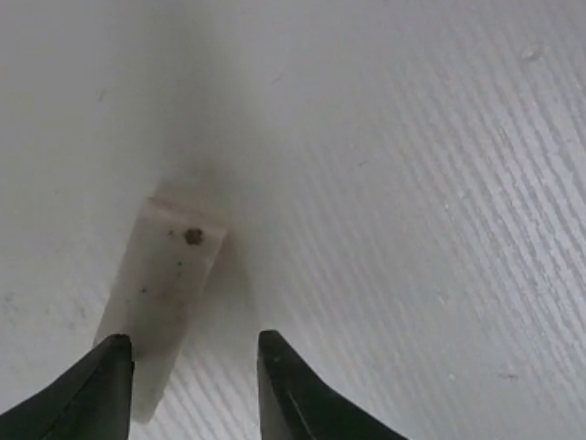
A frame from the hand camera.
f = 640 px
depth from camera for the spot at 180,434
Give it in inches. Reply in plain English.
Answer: The spot at 180,434 has a depth from the camera of 6.4 inches.
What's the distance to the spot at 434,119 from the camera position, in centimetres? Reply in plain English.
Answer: The spot at 434,119 is at a depth of 14.3 centimetres.
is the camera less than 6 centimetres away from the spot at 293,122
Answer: No.
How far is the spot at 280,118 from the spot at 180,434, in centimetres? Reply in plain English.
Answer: From the spot at 280,118 to the spot at 180,434 it is 8.6 centimetres.
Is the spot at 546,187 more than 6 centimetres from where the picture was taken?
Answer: Yes.
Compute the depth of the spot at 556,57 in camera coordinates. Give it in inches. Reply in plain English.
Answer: The distance between the lens and the spot at 556,57 is 5.5 inches.
